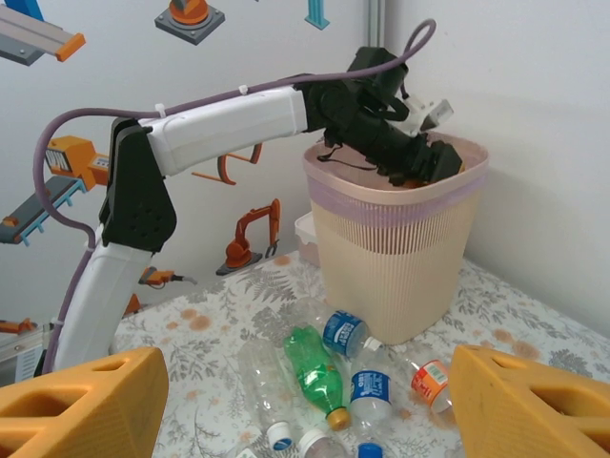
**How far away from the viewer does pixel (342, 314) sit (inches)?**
Maybe 24.5 inches.

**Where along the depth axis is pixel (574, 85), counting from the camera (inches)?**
The camera is 23.4 inches from pixel (574, 85).

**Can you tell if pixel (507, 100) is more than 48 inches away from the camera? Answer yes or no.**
No

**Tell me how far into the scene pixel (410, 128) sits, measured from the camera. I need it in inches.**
That's 21.5 inches.

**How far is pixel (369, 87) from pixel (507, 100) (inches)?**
Looks like 14.5 inches.

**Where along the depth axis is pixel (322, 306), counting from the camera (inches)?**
26.9 inches, roughly.

